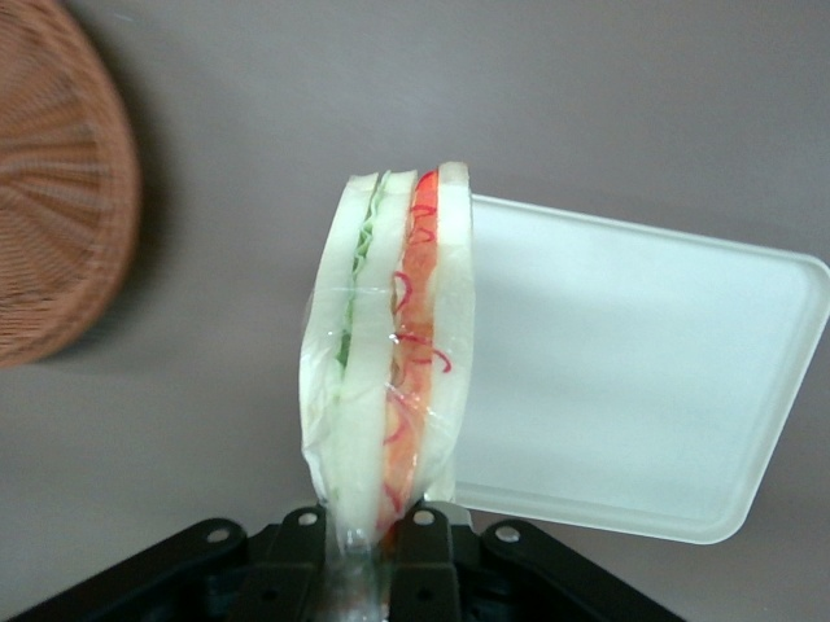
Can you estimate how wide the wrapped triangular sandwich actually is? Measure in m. 0.047
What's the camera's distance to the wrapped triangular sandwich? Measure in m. 0.135
